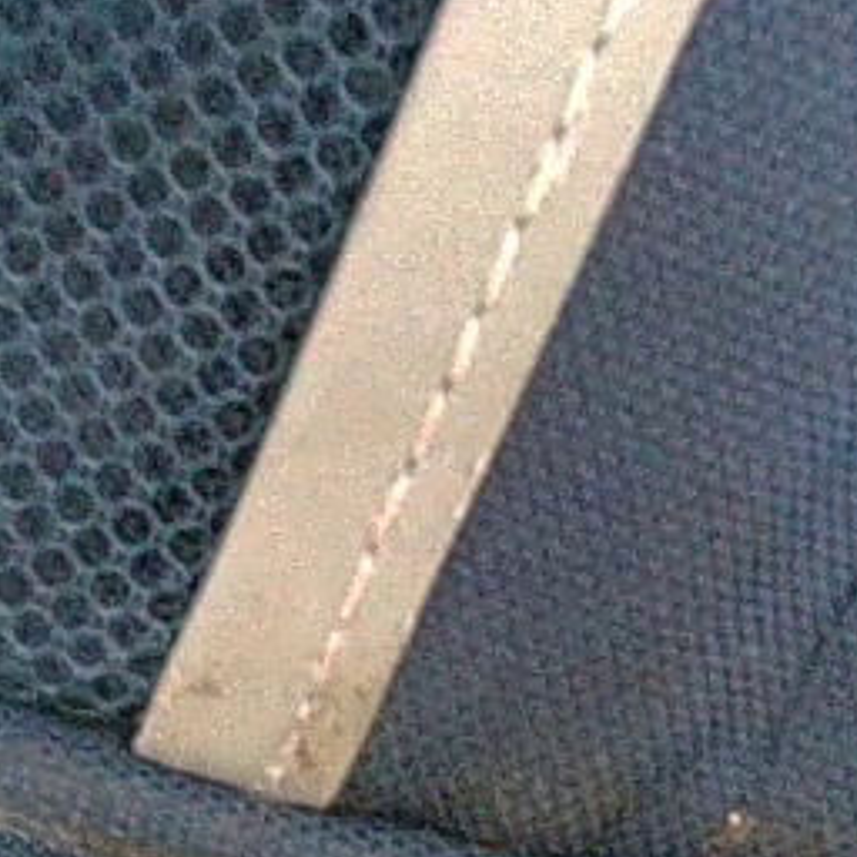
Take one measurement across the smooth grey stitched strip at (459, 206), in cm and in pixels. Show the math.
Physical span ≈ 1.1 cm
Edge pixels: (376, 168), (580, 262)
Apparent span = sqrt((580 - 376)^2 + (262 - 168)^2) = 225 px
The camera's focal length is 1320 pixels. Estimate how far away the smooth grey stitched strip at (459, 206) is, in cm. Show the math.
Distance = focal length * physical span / apparent span = 1320 * 1.1 / 225 = 6.5 cm
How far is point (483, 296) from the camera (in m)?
0.066
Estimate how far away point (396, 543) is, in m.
0.070
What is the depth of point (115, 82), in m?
0.065
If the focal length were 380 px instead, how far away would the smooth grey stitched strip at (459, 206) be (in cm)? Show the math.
Distance = focal length * physical span / apparent span = 380 * 1.1 / 225 = 1.9 cm
